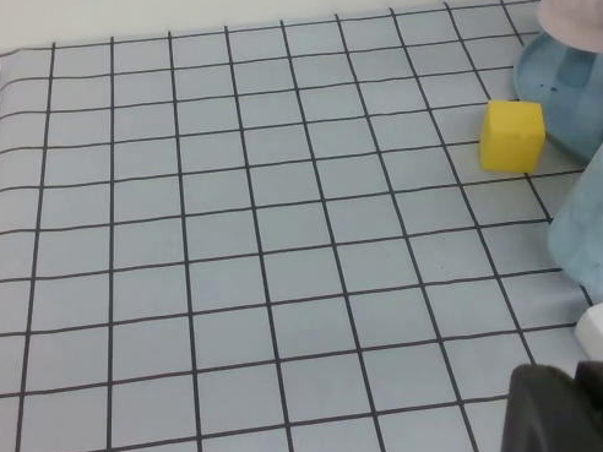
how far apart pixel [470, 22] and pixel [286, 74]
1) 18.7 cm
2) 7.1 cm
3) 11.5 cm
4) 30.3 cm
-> 1)
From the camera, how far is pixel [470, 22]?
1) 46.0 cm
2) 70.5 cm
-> 2)
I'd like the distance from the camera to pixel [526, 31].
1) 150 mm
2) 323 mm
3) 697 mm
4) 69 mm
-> 3)
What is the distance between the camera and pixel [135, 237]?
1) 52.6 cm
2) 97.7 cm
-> 1)
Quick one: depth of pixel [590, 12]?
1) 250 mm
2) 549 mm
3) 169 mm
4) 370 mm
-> 2)
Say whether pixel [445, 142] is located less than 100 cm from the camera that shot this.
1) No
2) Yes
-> 2)
